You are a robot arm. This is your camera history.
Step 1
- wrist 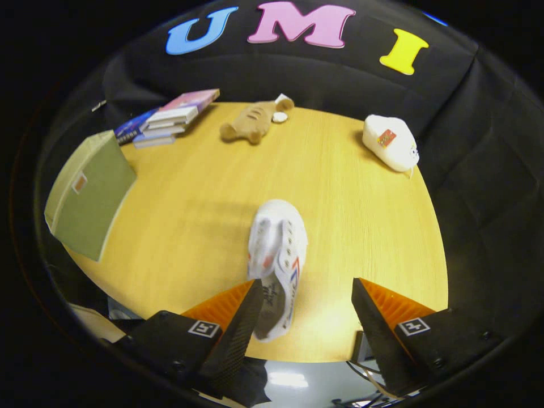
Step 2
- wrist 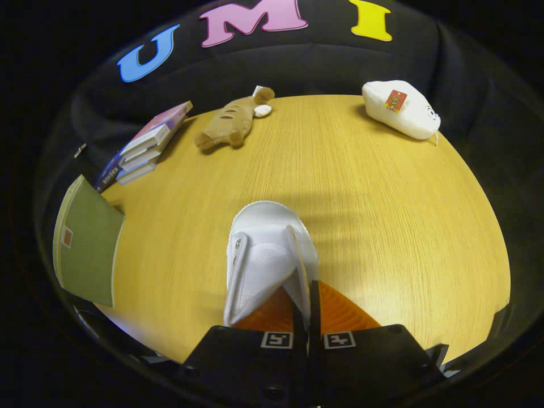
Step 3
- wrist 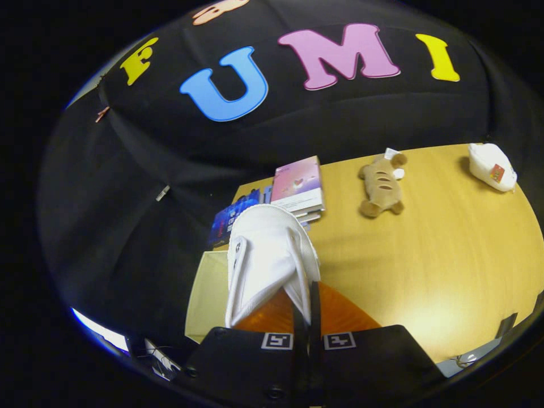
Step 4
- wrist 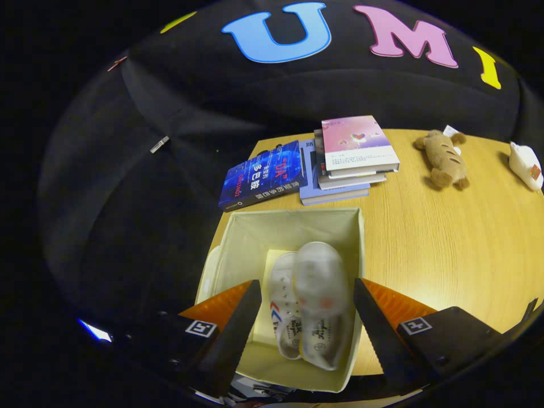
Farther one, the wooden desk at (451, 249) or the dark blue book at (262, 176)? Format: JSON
{"answer": "dark blue book"}
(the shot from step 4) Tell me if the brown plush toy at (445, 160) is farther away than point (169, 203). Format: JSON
{"answer": false}
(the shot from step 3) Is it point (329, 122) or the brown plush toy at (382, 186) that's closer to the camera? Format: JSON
{"answer": "brown plush toy at (382, 186)"}
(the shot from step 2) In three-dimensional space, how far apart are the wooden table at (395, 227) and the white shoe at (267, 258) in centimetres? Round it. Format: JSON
{"answer_cm": 16}
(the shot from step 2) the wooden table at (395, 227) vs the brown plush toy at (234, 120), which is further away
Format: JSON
{"answer": "brown plush toy"}
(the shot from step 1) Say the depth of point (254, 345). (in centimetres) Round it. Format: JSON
{"answer_cm": 19}
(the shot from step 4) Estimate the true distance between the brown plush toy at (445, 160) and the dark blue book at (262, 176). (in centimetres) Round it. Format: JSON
{"answer_cm": 45}
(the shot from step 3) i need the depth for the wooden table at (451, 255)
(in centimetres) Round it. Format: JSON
{"answer_cm": 24}
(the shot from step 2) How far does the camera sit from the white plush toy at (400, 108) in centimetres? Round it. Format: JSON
{"answer_cm": 22}
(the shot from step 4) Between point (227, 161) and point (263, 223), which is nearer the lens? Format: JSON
{"answer": "point (263, 223)"}
